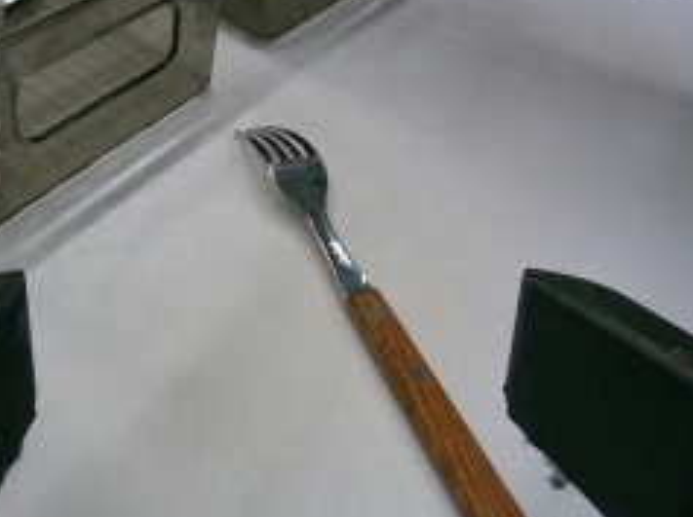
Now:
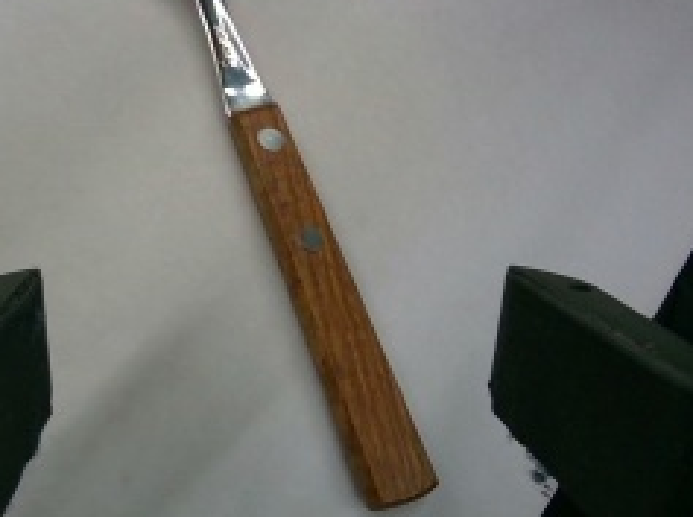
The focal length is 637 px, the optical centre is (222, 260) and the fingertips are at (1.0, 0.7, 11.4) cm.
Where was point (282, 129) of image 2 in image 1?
[384, 304]
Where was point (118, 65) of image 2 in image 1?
[266, 271]
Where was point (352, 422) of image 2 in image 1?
[469, 498]
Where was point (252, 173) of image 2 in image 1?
[369, 334]
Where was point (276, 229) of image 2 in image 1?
[391, 370]
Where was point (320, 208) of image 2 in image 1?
[419, 354]
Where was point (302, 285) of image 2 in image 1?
[417, 405]
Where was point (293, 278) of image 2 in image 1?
[409, 402]
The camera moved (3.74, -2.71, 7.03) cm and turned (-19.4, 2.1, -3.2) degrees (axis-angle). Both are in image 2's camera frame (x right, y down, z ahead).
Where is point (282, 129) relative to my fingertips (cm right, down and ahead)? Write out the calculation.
Same point in image 1: (384, 304)
Lens distortion: small
Corrected for the turn = (384, 304) rotated by (19.4, -2.1, 3.2) degrees = (367, 93)
Shift in x = 367 - 282 = 85 px
Pixels from centre = 367 - 222 = 145 px
Depth = (focal length * move right - pixels from centre * move ahead) / shift = (637 * 3.74 - 145 * 7.03) / 85 = (2382.38 - 1019.35) / 85 = 1363.03 / 85 = 16.0 cm
Right of the camera = (x - centre x) * depth / focal length = (282 - 222) * 16.0 / 637 = 1.5 cm
Down from the camera = (y - centre y) * depth / focal length = (129 - 260) * 16.0 / 637 = -3.3 cm
From the fingertips = (right, down, depth) - fingertips = (1.5, -3.3, 16.0) - (1.0, 0.7, 11.4) = (0.5, -4.0, 4.6) cm
Between the fingers? no
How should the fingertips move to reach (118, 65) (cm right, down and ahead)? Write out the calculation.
Same point in image 1: (266, 271)
Lens distortion: small
Corrected for the turn = (266, 271) rotated by (19.4, -2.1, 3.2) degrees = (250, 50)
Shift in x = 250 - 118 = 132 px
Pixels from centre = 250 - 222 = 28 px
Depth = (focal length * move right - pixels from centre * move ahead) / shift = (637 * 3.74 - 28 * 7.03) / 132 = (2382.38 - 196.84) / 132 = 2185.54 / 132 = 16.6 cm
Right of the camera = (x - centre x) * depth / focal length = (118 - 222) * 16.6 / 637 = -2.7 cm
Down from the camera = (y - centre y) * depth / focal length = (65 - 260) * 16.6 / 637 = -5.1 cm
From the fingertips = (right, down, depth) - fingertips = (-2.7, -5.1, 16.6) - (1.0, 0.7, 11.4) = (-3.7, -5.8, 5.2) cm
Between the fingers? no
